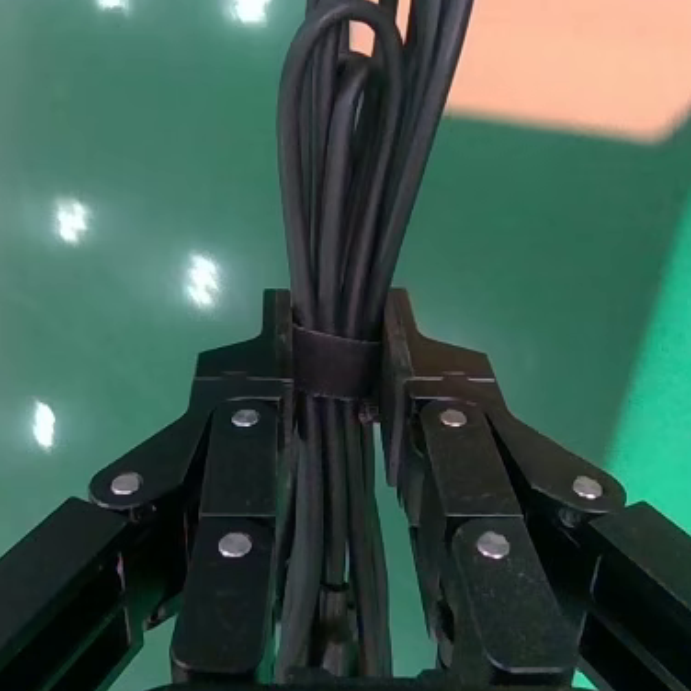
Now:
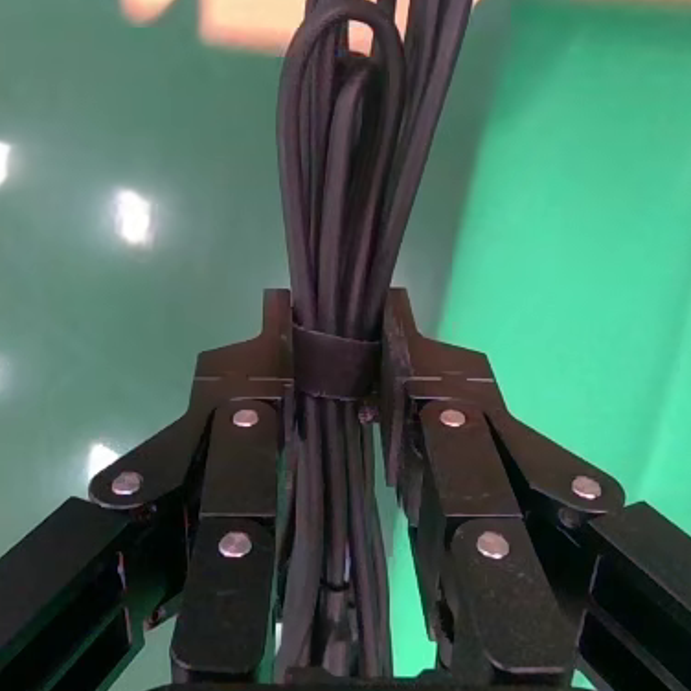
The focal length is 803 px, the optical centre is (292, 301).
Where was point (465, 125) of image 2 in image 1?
[666, 201]
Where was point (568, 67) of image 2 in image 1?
out of view
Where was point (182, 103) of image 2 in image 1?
hidden
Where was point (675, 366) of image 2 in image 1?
out of view
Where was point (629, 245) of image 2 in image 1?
out of view
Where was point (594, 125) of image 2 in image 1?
out of view
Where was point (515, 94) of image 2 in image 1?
out of view
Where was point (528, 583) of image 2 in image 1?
on the gripper
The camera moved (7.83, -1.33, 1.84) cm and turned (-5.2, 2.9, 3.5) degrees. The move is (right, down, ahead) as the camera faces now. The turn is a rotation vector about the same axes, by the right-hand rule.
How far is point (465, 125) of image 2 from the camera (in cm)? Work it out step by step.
In image 1: (666, 201)
Lens distortion: small
With the camera's turn undone = (666, 201) rotated by (5.2, -2.9, -3.5) degrees = (614, 108)
Disparity in x = 614 - 465 = 149 px
Pixels from centre = 614 - 292 = 322 px
Depth = (focal length * move right - pixels from centre * move ahead) / disparity = (803 * 7.83 - 322 * 1.84) / 149 = (6287.49 - 592.48) / 149 = 5695.01 / 149 = 38.2 cm
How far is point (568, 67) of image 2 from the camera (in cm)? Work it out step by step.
In image 1: out of view, so can't triangulate
Estimated depth ~ 34.1 cm
